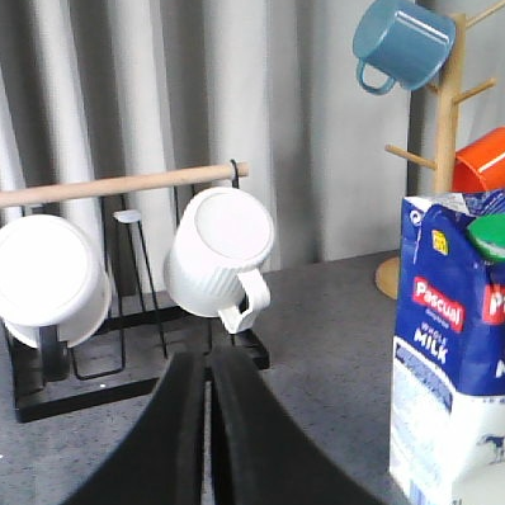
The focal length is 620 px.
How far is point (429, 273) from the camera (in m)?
0.357
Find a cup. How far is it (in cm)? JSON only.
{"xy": [226, 234], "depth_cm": 48.4}
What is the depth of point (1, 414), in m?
0.522
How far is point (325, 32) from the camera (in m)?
0.704
